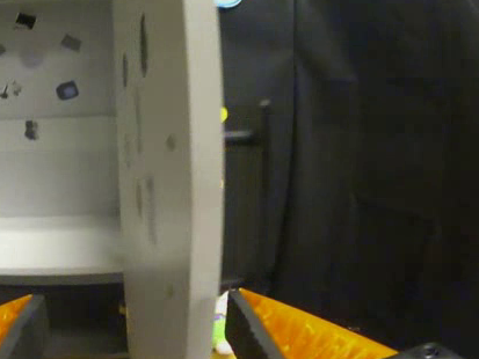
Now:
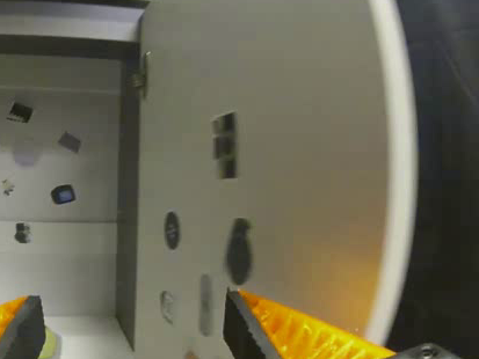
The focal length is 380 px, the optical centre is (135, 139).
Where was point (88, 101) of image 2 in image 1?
[85, 5]
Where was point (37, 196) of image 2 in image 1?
[44, 94]
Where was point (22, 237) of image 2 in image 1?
[31, 134]
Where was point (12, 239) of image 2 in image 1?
[22, 137]
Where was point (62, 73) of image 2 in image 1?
out of view
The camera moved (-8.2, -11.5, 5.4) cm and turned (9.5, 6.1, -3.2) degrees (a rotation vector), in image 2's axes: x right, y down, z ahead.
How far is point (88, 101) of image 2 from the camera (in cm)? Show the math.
Match in image 1: (85, 5)
Lens distortion: too large to triangulate
Estimated depth ≈ 75.3 cm
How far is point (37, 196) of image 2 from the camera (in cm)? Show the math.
Match in image 1: (44, 94)
Lens distortion: too large to triangulate
Estimated depth ≈ 71.1 cm
